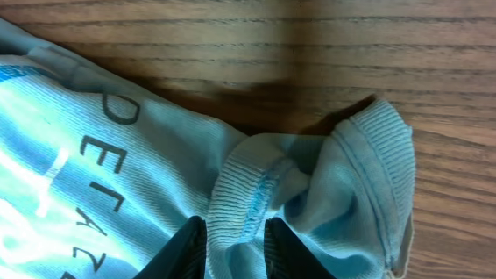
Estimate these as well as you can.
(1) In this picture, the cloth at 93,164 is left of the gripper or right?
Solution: left
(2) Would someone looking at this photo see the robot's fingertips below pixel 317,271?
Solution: no
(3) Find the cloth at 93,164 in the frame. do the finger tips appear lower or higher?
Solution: lower
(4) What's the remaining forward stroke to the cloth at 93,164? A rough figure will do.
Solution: 3 centimetres
